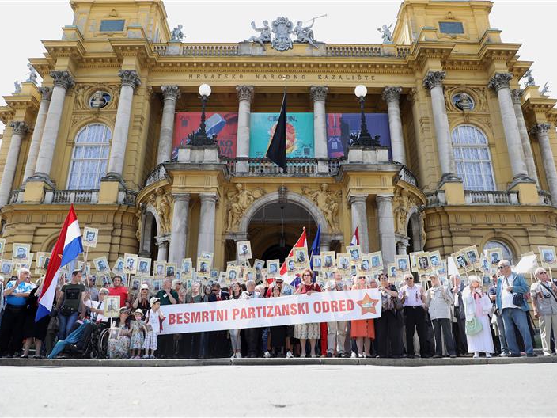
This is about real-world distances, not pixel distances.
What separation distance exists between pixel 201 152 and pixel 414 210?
1067 cm

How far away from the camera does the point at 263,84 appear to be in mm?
28349

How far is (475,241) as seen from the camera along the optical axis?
24063mm

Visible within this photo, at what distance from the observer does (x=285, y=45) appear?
95.9 feet

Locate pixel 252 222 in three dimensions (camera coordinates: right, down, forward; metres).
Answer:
(-1.49, 0.76, 23.40)

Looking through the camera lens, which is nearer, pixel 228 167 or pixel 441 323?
pixel 441 323

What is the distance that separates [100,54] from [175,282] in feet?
76.1

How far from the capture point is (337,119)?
27.1 metres

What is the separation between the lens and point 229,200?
18.1 metres

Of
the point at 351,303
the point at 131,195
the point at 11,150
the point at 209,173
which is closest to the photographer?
the point at 351,303

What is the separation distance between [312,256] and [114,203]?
15117mm

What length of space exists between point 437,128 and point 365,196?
1269 cm

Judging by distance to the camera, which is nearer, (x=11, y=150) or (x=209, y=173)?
(x=209, y=173)

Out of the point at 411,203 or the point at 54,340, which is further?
the point at 411,203

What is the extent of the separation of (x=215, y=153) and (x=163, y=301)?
8251 millimetres

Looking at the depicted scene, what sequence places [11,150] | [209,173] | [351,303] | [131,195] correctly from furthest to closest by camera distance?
[11,150]
[131,195]
[209,173]
[351,303]

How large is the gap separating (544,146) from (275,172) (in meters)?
24.6

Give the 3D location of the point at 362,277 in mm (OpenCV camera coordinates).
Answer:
(2171, 1764, 10382)

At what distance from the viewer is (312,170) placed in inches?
730

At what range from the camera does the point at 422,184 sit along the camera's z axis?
26962 mm

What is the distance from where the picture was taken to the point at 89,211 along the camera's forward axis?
24092mm

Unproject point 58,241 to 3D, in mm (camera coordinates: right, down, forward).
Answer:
(-5800, 868, 10679)

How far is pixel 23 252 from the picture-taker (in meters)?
13.8
